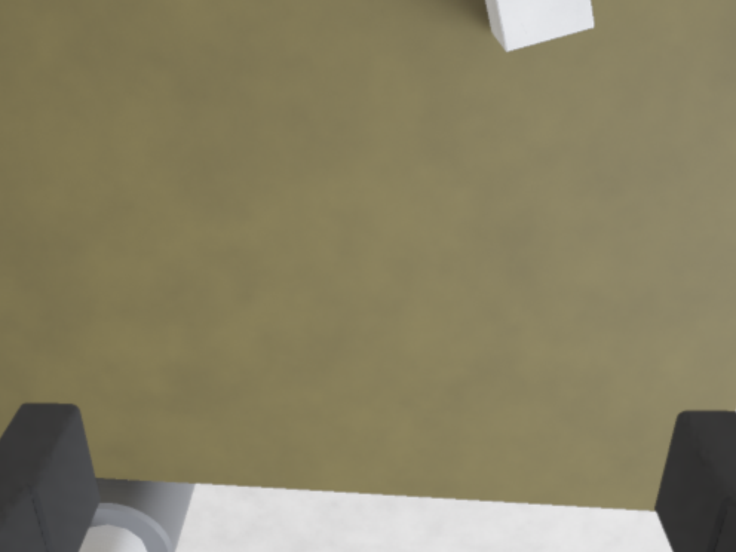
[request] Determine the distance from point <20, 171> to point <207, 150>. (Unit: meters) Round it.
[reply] 0.11
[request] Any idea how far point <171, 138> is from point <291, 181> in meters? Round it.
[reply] 0.07
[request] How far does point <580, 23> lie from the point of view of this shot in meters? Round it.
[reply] 0.35
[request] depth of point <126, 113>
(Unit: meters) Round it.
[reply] 0.43
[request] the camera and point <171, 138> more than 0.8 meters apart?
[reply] Nope
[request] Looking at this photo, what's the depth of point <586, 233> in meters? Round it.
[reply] 0.46
